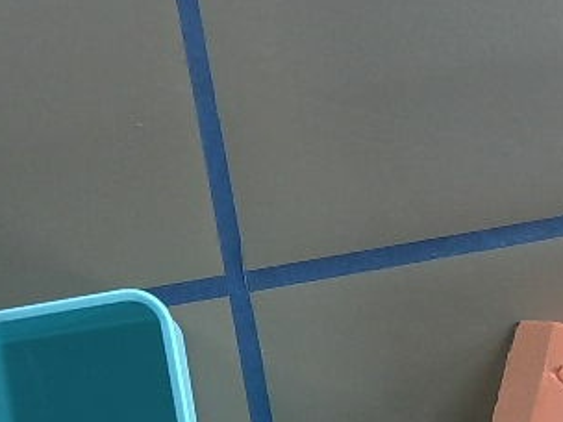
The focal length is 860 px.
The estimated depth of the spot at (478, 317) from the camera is three hundred ninety-six millimetres.
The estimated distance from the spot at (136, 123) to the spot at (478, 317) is one hundred eighty-two millimetres.
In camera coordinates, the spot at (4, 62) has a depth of four hundred seven millimetres.
